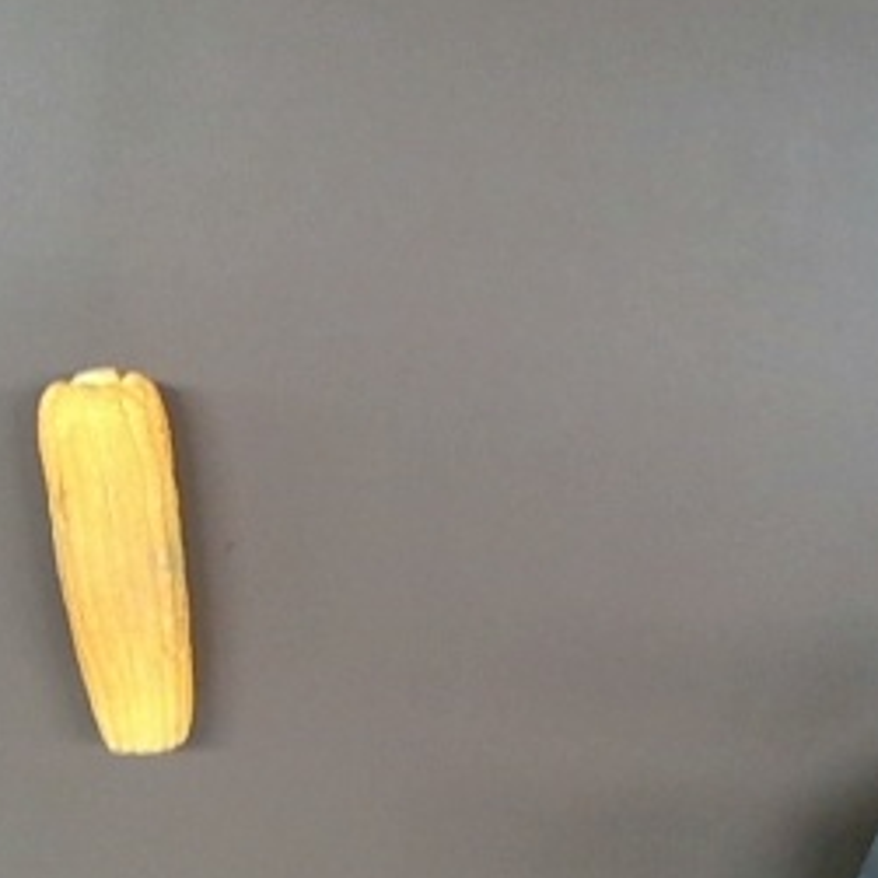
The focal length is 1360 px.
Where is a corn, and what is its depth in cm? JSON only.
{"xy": [103, 421], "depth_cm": 51.9}
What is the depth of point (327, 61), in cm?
54.7
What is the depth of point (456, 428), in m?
0.57
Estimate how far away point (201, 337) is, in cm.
56.2
